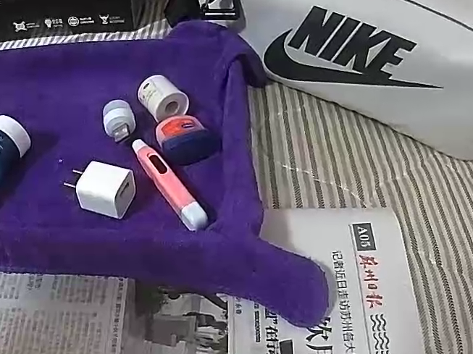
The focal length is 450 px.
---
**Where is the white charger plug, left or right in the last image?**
left

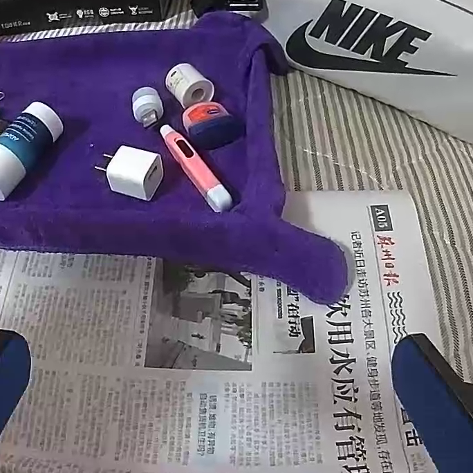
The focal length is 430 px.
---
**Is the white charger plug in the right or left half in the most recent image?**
left

